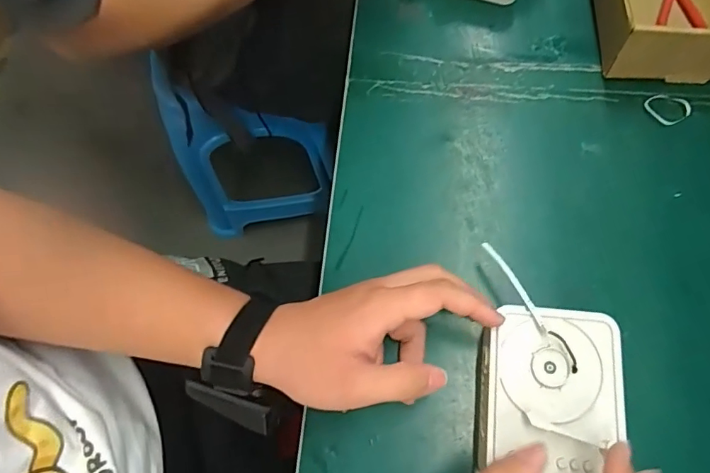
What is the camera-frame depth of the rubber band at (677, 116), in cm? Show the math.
Edge pixels: (642, 106), (692, 113)
Physical span parallel to the image plane ≈ 5.0 cm
Apparent span = √((692 - 642)² + (113 - 106)²) = 50 px
Focal length ≈ 490 px
Distance from the camera = focal length · physical span / apparent span = 490 · 5.0 / 50 = 49.0 cm
